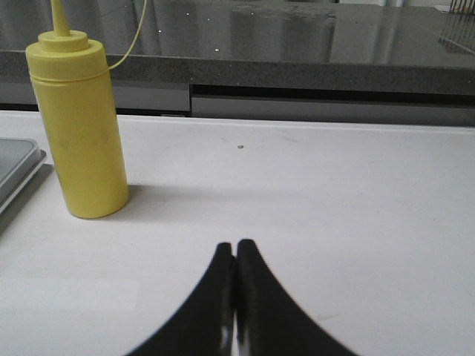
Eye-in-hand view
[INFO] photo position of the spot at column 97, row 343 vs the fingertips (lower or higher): lower
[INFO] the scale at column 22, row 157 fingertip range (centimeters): 36.5
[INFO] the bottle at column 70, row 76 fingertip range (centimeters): 24.1
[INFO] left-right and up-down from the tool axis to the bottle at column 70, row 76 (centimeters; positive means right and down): -13.4, -3.8
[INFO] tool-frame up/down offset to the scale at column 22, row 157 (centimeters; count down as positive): 5.6
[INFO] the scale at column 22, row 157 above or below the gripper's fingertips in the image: above
